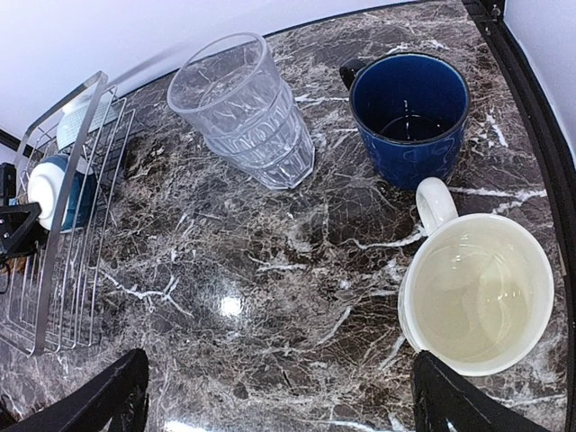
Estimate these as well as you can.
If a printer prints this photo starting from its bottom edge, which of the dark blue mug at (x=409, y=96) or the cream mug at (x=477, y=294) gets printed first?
the cream mug
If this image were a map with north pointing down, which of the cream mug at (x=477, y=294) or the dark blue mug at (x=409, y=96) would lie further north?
the cream mug
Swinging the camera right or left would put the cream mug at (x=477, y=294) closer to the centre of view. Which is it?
right
